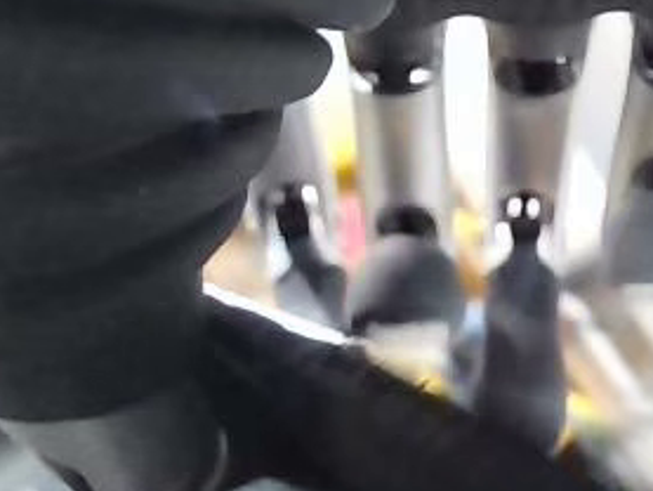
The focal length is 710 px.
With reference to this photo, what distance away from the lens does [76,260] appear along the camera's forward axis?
67mm

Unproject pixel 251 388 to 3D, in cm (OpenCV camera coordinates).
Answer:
(-1.0, 1.8, 9.2)

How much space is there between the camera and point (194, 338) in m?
0.083

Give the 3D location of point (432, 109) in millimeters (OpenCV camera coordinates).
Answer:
(20, -25, 136)

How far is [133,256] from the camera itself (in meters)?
0.069

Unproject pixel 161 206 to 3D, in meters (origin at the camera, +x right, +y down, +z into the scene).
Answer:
(-0.014, -0.003, 0.065)

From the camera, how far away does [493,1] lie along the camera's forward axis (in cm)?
10.4

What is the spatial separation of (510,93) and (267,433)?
0.091m

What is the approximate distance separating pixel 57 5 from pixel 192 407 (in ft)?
0.169

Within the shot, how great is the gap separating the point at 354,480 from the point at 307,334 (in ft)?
0.074

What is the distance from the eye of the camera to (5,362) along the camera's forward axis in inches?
2.89

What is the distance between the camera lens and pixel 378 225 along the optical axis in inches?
5.93

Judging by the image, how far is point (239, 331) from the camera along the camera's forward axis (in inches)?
3.77

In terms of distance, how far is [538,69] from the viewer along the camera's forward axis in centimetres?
13.8

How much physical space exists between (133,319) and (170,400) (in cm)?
1.6

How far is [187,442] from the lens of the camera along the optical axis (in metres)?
0.090

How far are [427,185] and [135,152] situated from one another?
0.089m
